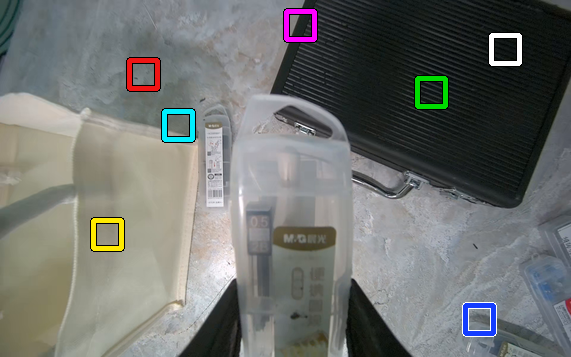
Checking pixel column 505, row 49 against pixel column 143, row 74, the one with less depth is pixel column 505, row 49.
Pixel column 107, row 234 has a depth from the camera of 0.168 meters.
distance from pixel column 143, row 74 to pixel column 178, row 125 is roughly 0.093 meters
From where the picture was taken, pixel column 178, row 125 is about 0.302 meters away.
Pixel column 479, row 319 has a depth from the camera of 0.276 meters.
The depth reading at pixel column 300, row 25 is 0.234 meters.
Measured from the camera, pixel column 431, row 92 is 0.228 meters away.
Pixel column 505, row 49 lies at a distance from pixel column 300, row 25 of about 0.232 meters.
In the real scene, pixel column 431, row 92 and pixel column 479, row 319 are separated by 0.296 meters, point to point.
